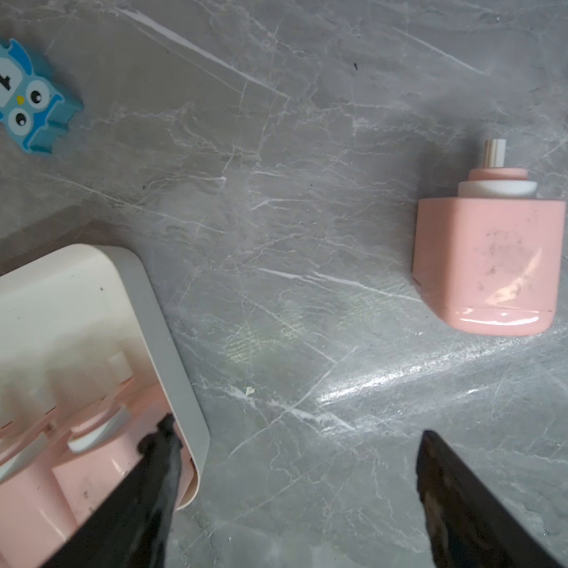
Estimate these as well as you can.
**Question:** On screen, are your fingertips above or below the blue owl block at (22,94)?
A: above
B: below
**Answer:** B

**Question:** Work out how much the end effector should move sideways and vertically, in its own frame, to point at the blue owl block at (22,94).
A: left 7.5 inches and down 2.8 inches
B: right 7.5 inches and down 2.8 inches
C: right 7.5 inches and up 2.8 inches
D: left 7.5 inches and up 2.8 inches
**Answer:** D

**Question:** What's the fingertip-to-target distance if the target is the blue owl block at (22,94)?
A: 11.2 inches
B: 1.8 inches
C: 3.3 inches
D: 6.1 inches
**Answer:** A

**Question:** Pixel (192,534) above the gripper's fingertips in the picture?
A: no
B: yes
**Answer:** A

